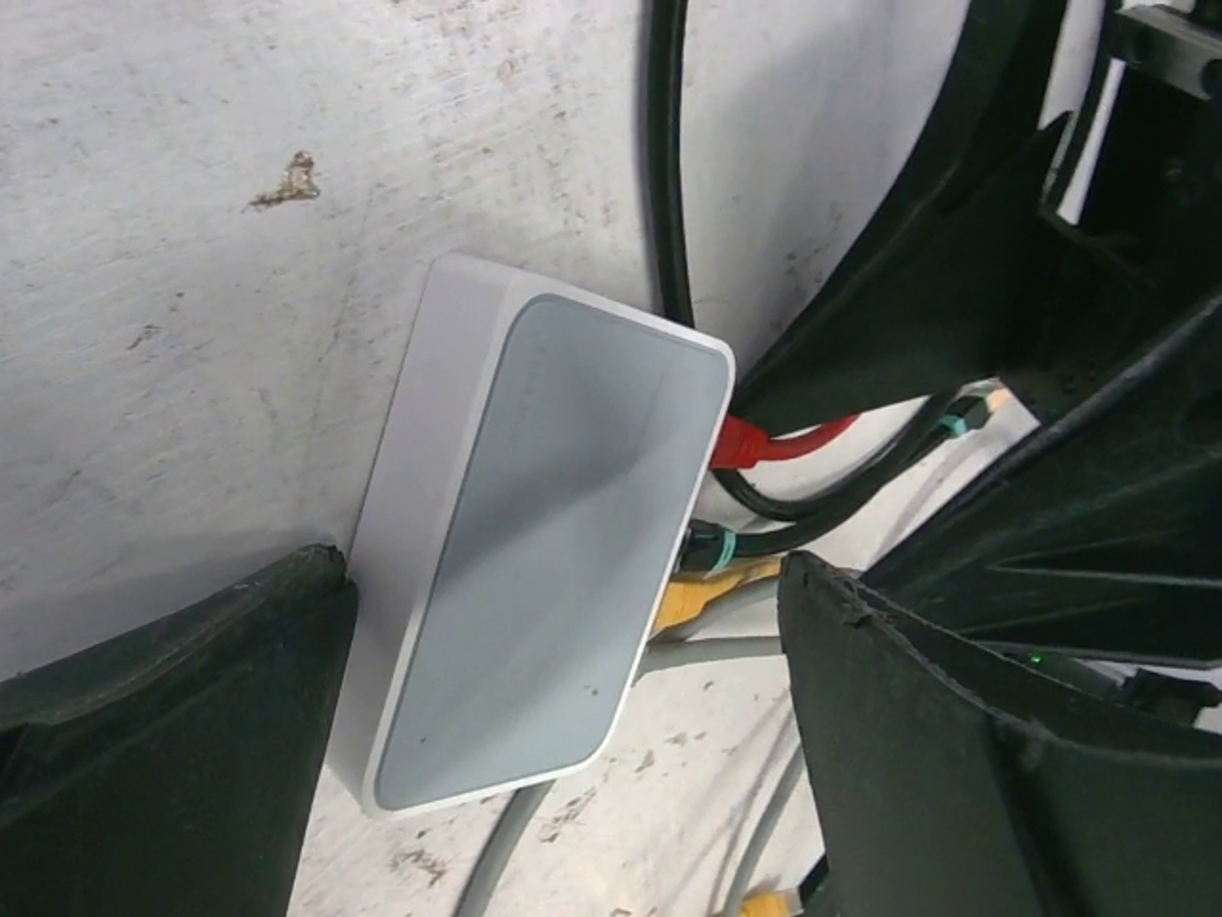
Q: how big is the switch at (547, 535) lengthwise
(Unit: inches) Roughly is fine.
A: 4 inches.
